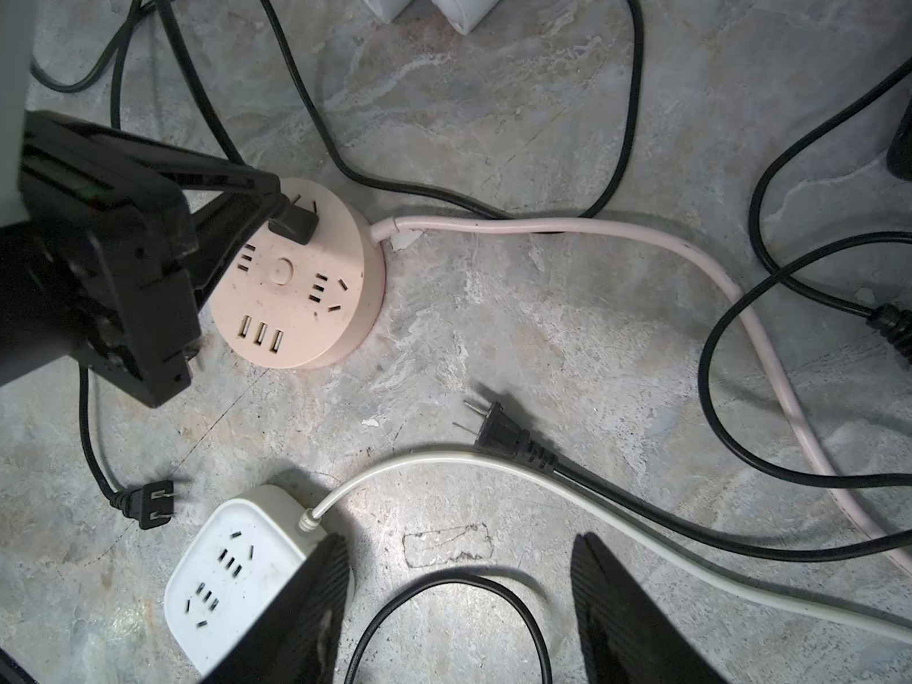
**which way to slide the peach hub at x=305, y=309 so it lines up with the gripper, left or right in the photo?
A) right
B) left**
A) right

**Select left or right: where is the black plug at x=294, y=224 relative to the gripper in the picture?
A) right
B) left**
B) left

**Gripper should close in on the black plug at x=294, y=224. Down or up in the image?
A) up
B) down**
A) up

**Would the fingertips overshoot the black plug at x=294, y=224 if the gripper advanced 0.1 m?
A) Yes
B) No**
B) No

